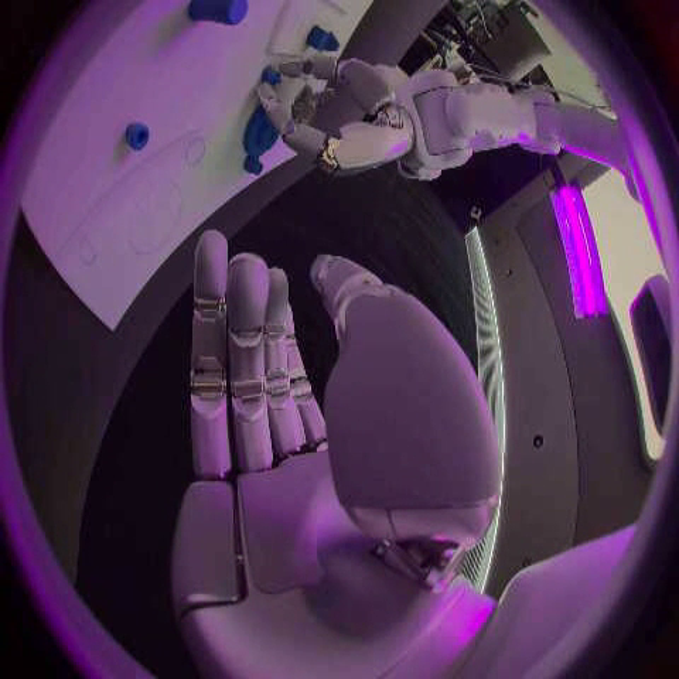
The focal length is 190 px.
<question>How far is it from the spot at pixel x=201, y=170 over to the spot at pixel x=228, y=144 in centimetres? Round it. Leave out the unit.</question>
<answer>4</answer>
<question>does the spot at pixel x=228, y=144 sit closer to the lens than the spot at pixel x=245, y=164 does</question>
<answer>Yes</answer>
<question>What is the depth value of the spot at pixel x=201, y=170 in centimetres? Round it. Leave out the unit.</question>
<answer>14</answer>
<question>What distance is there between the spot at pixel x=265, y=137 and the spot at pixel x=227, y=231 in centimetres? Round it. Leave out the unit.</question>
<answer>16</answer>
